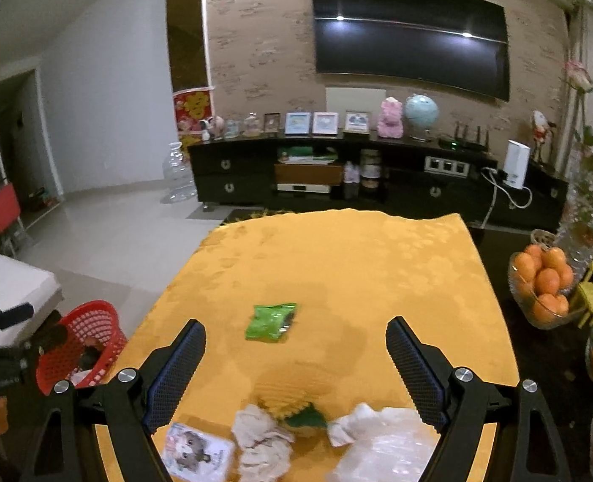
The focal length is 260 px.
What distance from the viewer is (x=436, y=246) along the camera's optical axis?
47.3cm

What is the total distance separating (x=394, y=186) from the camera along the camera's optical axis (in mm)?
1184

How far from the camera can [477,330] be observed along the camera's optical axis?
29.0cm

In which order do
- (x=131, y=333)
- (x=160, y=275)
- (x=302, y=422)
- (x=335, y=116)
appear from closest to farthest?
(x=302, y=422) < (x=131, y=333) < (x=160, y=275) < (x=335, y=116)

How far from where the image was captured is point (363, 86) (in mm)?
1371

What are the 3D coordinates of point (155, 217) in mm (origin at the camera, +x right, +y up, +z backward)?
(-966, 172, -1597)

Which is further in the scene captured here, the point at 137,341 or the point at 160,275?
the point at 160,275

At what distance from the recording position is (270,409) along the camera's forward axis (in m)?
0.199

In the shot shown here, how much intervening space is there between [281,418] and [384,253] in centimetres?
35.2

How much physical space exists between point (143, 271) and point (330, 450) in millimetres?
1198

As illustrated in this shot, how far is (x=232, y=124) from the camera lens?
1.365 m

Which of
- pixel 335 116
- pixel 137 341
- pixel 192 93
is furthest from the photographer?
pixel 192 93

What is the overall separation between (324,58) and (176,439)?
64.22 inches

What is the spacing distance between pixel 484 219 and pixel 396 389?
1271 millimetres

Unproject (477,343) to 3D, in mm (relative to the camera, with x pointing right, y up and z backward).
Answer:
(249, -137, -273)

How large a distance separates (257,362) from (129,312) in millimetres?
875

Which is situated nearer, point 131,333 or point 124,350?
point 124,350

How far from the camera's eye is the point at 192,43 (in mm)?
1344

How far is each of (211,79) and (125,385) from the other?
1.952m

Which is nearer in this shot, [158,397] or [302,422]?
[158,397]

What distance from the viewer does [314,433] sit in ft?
0.668

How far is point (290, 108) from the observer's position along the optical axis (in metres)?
1.549

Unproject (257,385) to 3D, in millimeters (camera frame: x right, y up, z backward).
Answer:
(-45, -162, -259)
